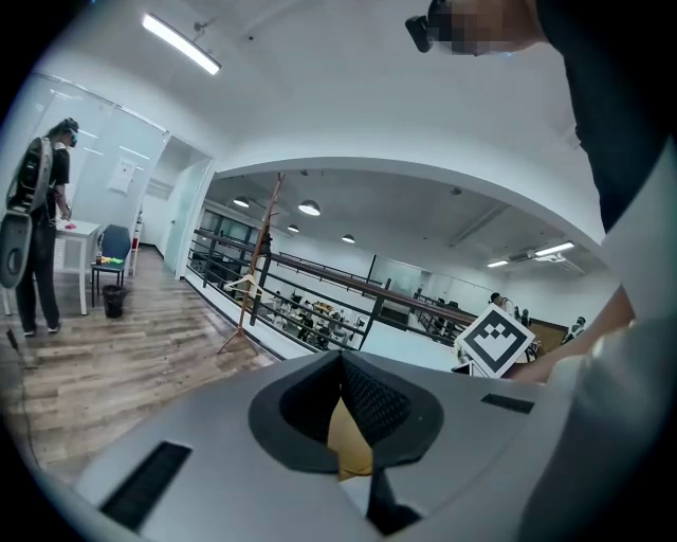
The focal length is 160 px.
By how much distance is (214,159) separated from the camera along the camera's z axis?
2165mm

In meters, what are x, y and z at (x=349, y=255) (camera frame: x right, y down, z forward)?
(0.537, -0.723, 6.581)

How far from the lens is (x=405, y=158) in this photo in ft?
3.993

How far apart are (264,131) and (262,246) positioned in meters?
2.381

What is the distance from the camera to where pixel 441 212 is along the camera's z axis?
3.961m

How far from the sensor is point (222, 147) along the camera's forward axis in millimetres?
2181

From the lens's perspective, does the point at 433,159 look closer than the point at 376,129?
Yes

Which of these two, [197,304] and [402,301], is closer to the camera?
[402,301]

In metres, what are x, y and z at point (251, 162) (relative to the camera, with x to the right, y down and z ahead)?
(-1.300, -1.687, 1.980)

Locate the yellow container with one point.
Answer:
(348, 446)

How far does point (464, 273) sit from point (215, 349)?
23.103ft

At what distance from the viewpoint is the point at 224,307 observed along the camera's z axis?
189.2 centimetres

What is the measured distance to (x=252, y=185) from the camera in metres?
4.970

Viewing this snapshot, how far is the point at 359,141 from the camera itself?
55.40 inches

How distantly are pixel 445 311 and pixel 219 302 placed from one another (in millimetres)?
2679

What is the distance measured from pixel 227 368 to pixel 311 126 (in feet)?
9.491

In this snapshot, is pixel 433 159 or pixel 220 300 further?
pixel 220 300

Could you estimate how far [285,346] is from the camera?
159.3 cm
